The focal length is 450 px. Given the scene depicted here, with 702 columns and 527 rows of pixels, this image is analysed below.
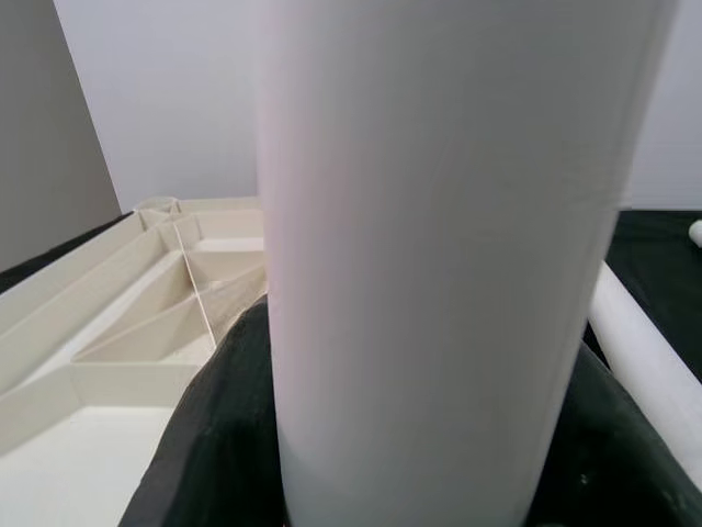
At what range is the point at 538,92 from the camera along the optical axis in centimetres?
4.7

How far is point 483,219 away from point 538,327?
0.018m

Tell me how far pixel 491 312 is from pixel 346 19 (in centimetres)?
3.8

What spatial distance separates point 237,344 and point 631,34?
62mm

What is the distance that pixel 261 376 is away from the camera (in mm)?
61

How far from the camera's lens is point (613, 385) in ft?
0.211

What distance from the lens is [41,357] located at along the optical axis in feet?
0.987

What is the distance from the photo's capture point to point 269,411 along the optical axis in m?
0.058

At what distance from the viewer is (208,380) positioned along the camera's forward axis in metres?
0.062

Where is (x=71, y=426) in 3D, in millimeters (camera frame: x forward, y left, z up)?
(245, 156, -93)

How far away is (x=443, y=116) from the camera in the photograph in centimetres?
4.9

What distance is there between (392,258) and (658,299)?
40.1 cm

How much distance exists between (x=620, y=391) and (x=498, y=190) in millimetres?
37

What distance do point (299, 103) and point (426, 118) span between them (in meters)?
0.015

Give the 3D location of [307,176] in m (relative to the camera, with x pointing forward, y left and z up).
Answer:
(0.055, 0.006, 0.010)

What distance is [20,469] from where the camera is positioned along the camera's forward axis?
0.226m

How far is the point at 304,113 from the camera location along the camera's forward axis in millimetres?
53

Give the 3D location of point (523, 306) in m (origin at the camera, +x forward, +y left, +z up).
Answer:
(0.057, -0.022, -0.006)
